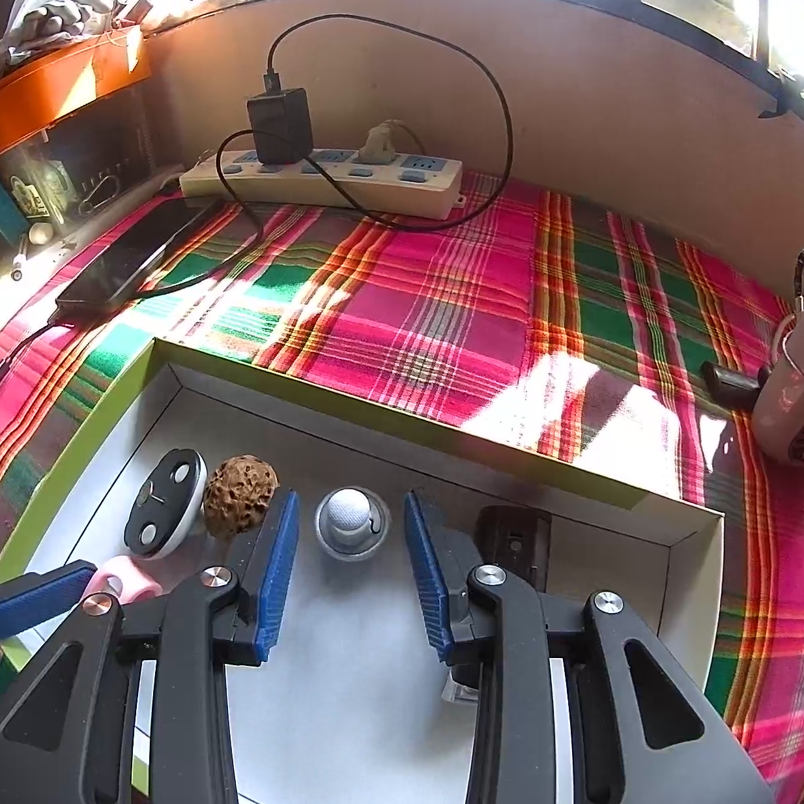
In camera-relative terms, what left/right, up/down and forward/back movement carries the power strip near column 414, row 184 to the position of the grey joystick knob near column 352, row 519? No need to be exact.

5 cm to the left; 19 cm down; 14 cm back

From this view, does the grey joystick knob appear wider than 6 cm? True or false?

False

